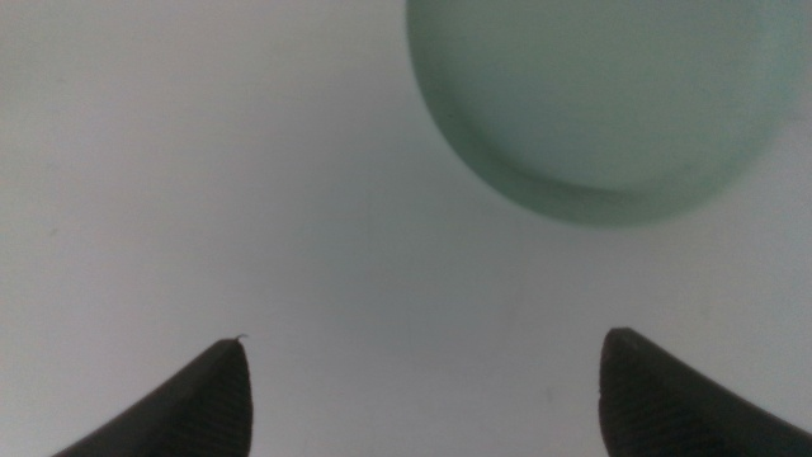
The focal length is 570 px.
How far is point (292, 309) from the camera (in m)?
0.27
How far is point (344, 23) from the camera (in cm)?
26.6
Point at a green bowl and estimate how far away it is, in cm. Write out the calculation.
Location: (609, 103)
Edges: (430, 113), (783, 113)
Apparent size = 783 - 430 = 353 px
Real size ~ 17.5 cm
Distance = focal length * real size / apparent size = 570 * 17.5 / 353 = 28.3 cm
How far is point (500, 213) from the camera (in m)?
0.28
